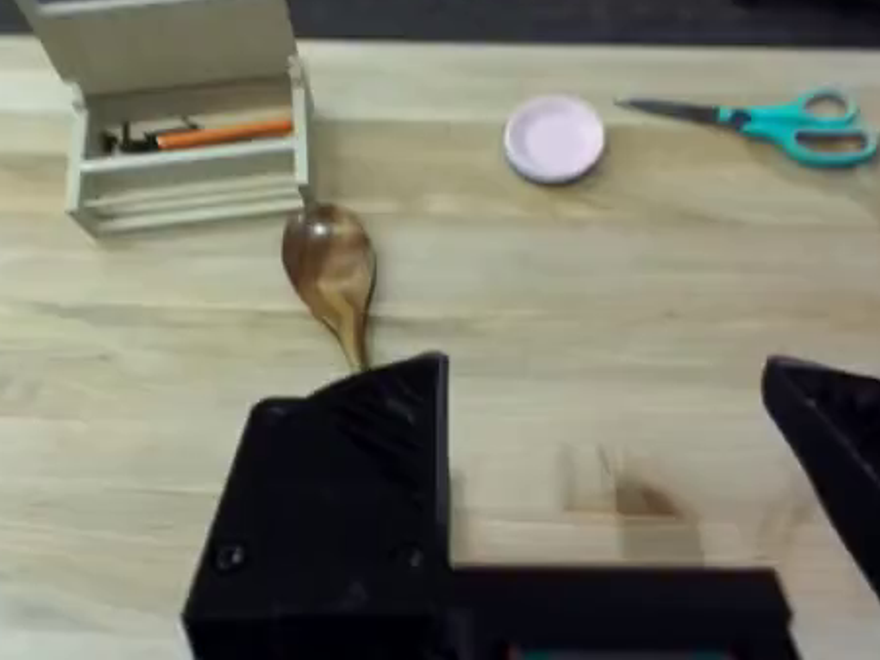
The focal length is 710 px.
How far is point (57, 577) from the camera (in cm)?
47.3
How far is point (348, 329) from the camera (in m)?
0.520
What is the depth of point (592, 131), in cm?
58.4
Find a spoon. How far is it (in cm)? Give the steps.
Location: (326, 247)
Edge pixels: (308, 304), (375, 265)
Size in the image = √((375 - 308)² + (304 - 265)²) = 78 px
True size ≈ 5.9 cm
Depth = focal length · true size / size in the image = 710 · 5.9 / 78 = 53.7 cm
